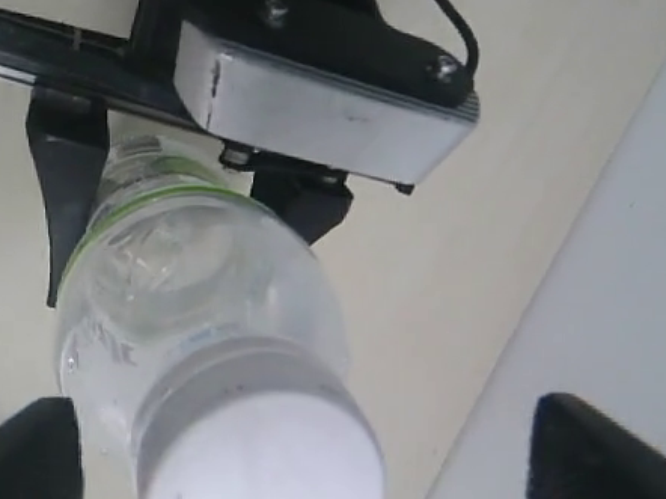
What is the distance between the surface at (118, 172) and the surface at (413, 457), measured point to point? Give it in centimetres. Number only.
30.3

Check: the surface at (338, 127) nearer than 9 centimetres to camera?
No.

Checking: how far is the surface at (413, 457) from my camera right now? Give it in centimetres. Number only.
47.1

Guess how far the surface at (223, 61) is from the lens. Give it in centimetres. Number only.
15.9

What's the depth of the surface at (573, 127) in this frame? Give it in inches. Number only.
21.4

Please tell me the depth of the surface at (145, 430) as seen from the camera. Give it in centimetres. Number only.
12.0

